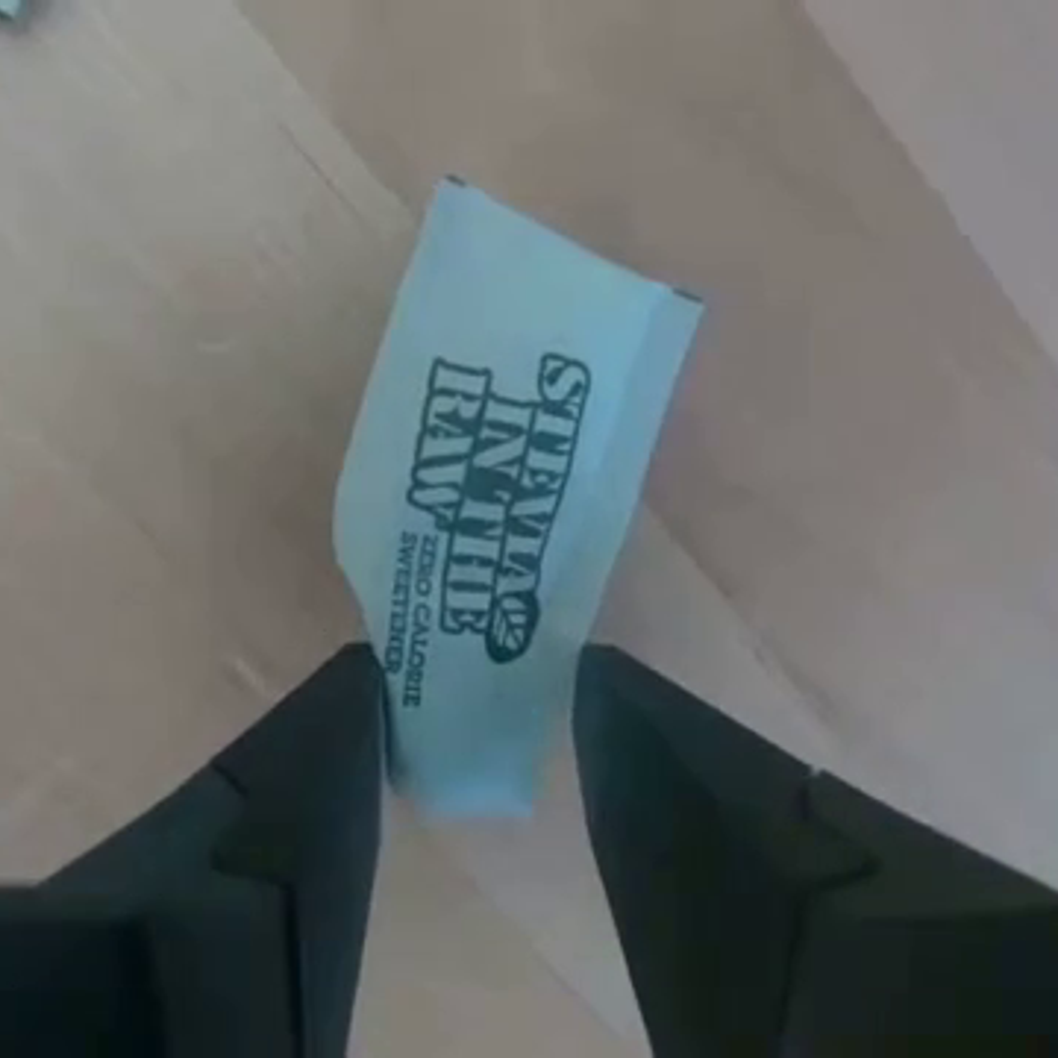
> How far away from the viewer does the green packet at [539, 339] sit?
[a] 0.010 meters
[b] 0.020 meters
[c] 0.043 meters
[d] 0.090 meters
[d]
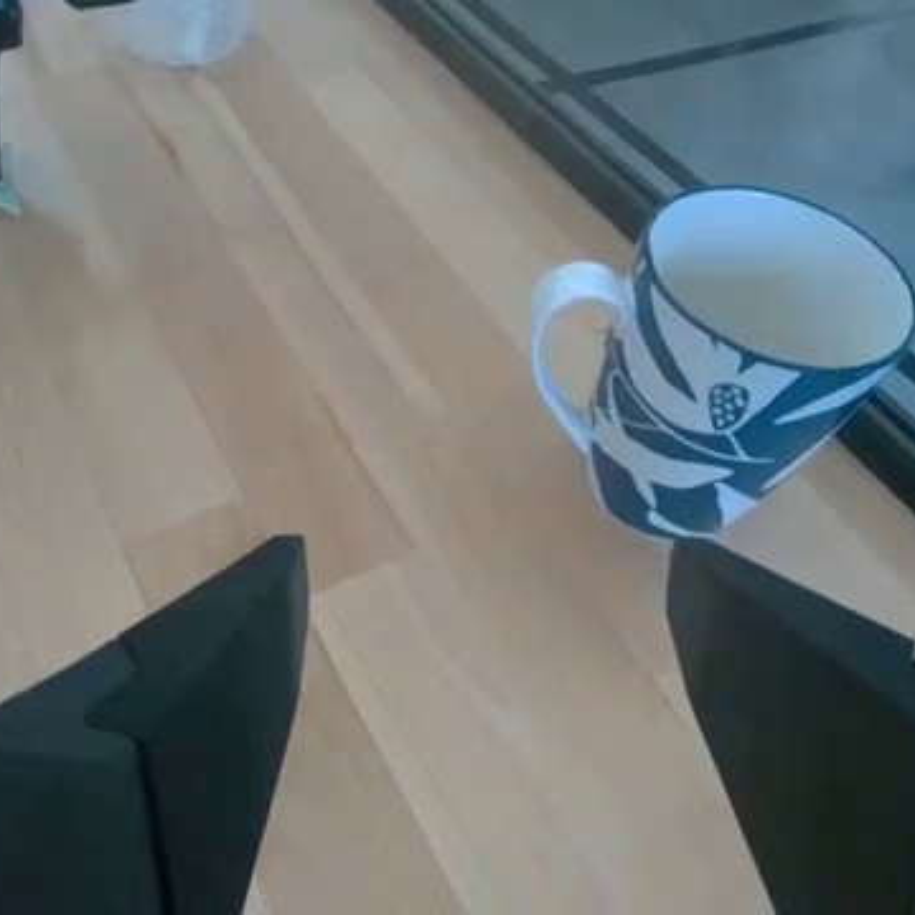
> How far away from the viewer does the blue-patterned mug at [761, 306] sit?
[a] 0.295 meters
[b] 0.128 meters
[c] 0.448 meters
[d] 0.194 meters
[a]
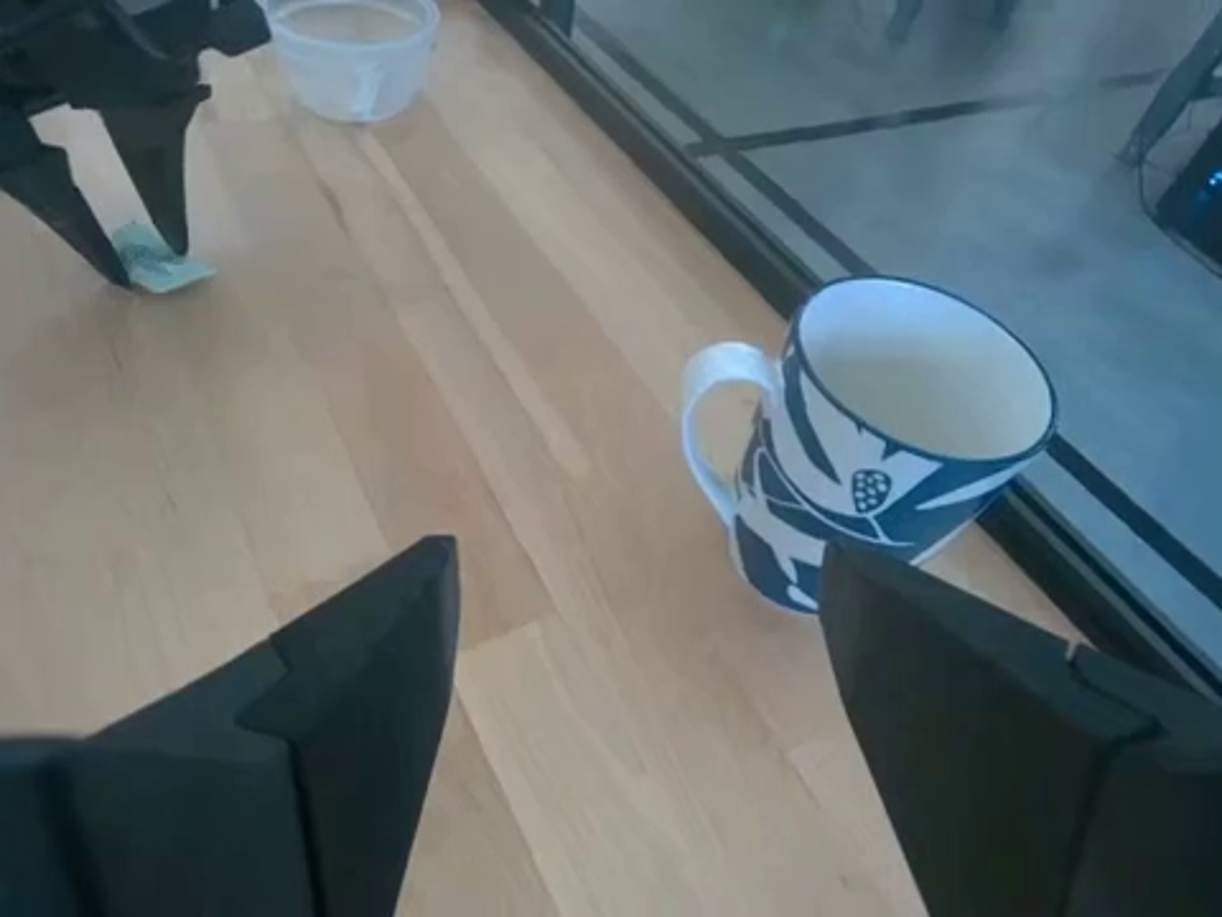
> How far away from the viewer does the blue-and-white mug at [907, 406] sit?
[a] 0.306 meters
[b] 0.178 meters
[a]
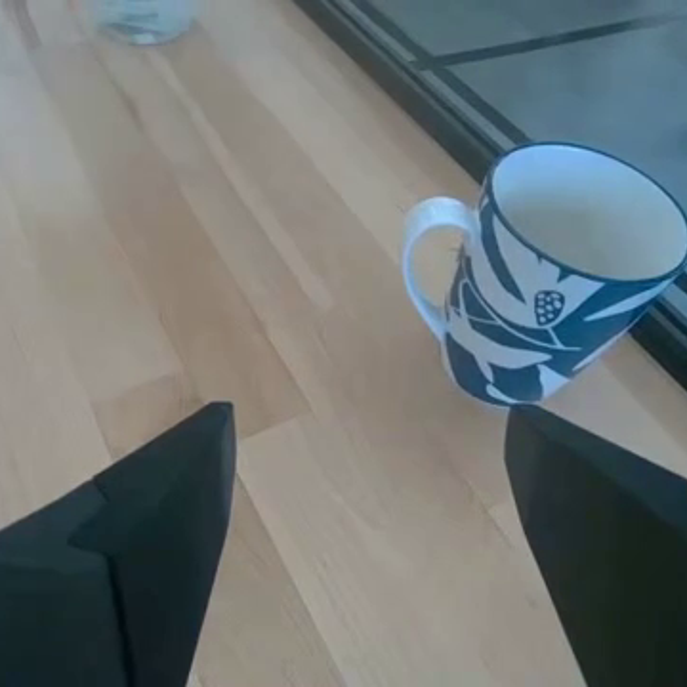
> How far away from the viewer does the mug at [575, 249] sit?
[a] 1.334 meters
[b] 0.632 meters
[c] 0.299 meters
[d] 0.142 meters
[c]
